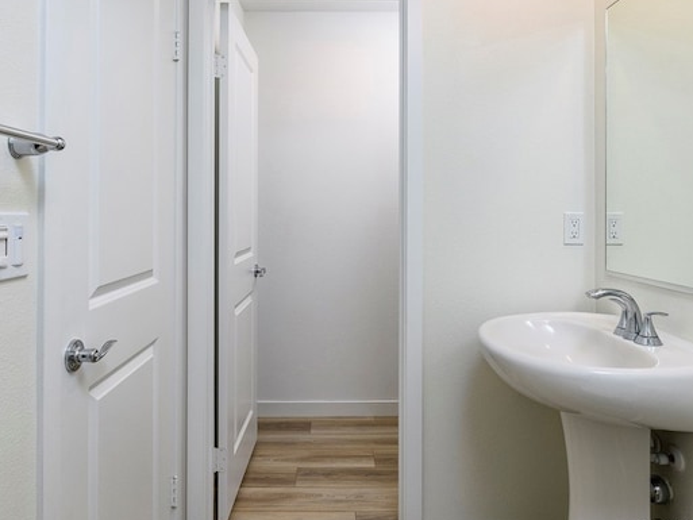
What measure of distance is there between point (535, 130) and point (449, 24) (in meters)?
0.48

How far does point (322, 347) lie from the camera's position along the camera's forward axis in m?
2.93

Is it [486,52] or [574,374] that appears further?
[486,52]

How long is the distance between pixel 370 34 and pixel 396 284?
1496 millimetres

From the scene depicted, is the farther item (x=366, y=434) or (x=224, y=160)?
(x=366, y=434)

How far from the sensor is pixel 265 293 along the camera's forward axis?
290 centimetres

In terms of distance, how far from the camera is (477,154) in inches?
68.4

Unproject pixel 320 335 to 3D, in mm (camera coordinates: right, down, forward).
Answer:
(-161, 459, 2921)

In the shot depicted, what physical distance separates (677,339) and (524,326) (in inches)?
15.3

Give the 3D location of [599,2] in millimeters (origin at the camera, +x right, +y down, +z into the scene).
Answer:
(868, -892, 1713)

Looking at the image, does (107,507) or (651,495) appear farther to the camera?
(651,495)

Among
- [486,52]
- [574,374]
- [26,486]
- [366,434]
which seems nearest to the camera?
[26,486]

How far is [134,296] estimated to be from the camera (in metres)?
1.21

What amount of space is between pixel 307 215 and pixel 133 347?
1.77 metres

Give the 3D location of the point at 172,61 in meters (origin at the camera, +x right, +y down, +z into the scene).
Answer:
(-0.56, -0.64, 1.49)

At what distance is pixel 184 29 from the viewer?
5.31 feet

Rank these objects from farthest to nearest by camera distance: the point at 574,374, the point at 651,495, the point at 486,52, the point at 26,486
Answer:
the point at 486,52 → the point at 651,495 → the point at 574,374 → the point at 26,486

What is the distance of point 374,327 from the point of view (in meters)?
2.94

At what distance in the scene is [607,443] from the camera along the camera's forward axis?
1347 mm

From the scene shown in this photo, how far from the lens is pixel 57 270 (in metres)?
0.87

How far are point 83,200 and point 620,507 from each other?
5.07 ft

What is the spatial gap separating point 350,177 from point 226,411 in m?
1.58

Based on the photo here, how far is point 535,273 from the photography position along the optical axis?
1.76 meters
